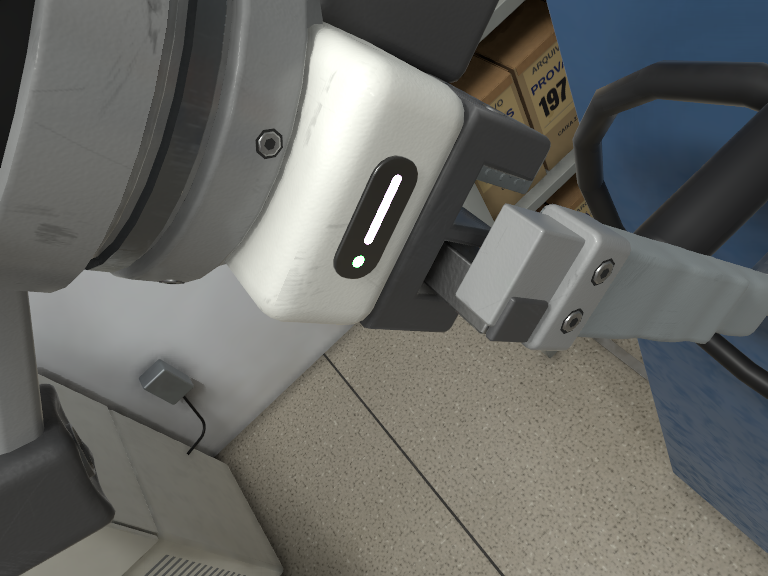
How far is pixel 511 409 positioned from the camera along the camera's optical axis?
1512mm

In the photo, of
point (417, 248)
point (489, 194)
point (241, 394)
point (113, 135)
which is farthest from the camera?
point (241, 394)

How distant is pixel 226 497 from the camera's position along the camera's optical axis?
1593 millimetres

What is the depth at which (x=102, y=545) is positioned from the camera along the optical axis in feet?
3.647

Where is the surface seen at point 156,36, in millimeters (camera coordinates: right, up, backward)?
(-24, 27, -68)

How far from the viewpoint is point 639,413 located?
4.539 ft

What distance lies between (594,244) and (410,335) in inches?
64.99

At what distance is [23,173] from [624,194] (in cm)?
52.9

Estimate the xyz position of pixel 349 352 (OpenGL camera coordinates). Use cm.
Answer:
(-9.7, -18.2, -180.1)

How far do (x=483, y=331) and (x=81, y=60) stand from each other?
2.54 inches

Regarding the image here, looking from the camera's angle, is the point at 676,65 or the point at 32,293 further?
the point at 32,293

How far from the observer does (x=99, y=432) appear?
1.318 metres

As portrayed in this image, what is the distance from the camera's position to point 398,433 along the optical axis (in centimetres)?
160.7

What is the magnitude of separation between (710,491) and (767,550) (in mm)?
140

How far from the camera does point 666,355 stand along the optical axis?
76.1 cm

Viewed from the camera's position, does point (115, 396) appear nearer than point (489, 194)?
No

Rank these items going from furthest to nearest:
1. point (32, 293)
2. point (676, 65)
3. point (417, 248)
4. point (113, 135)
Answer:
1. point (32, 293)
2. point (676, 65)
3. point (417, 248)
4. point (113, 135)

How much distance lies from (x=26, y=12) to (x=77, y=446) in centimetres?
8.4

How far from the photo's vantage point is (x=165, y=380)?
1.505 m

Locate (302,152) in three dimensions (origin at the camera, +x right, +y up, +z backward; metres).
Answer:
(-0.011, 0.018, -0.085)

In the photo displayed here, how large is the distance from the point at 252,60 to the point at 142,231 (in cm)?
2.7

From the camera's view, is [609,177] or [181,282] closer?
[181,282]

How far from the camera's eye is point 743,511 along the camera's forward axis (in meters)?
1.043
